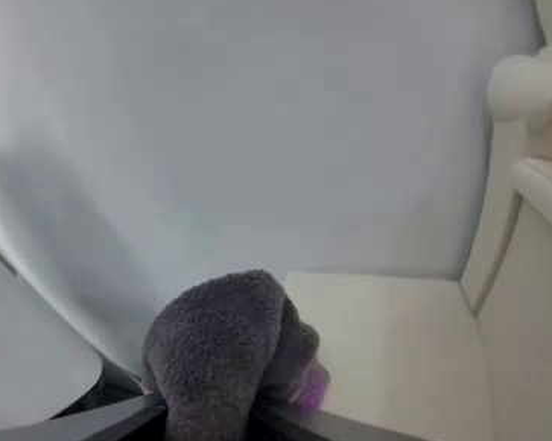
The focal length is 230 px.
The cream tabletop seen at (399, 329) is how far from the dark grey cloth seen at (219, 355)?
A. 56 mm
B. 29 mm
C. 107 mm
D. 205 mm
C
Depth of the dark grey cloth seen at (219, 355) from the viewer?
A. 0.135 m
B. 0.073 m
B
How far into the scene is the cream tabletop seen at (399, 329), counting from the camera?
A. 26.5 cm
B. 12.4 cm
B
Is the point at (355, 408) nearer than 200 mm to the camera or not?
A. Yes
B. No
A
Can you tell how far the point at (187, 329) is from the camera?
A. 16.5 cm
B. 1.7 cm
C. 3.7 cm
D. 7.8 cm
D
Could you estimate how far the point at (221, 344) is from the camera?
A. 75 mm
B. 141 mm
A
